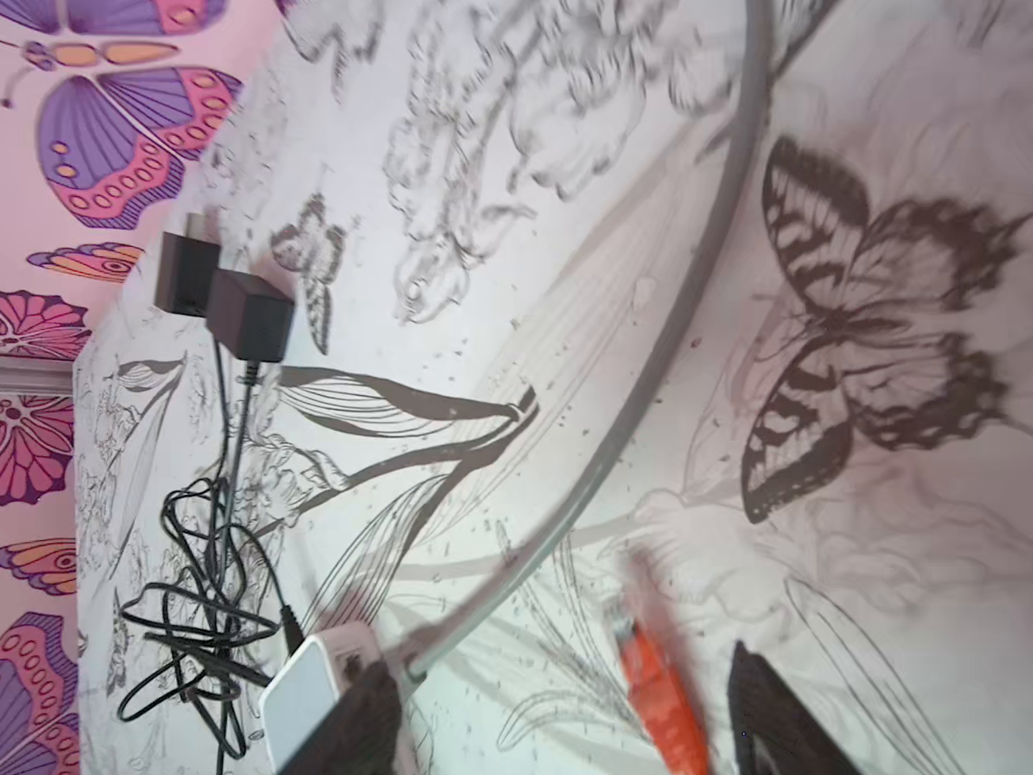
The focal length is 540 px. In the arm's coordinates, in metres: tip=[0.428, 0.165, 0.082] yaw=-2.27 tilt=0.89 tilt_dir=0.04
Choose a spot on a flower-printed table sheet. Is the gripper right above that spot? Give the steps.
Flower-printed table sheet: pixel (975, 473)
Where the gripper would land: (709, 612)
Offset right in the image: about 0.060 m
Offset up in the image: about 0.035 m
Image right, in the arm's axes = (cos(yaw), sin(yaw)) = (cos(-2.27), sin(-2.27)) = (-0.644, -0.765)
Image up, in the arm's axes = (-sin(yaw), cos(yaw)) = (0.765, -0.644)
Move = offset right * image right + offset up * image up = 0.060 * (-0.644, -0.765) + 0.035 * (0.765, -0.644) = (-0.012, -0.068) m
New position = tip + move = (0.428, 0.165) + (-0.012, -0.068) = (0.416, 0.097) m
Length of the move = sqrt((-0.012)^2 + (-0.068)^2) = 0.069 m
Lined up (within 0.02 m)? 0.069 >= 0.02, so no
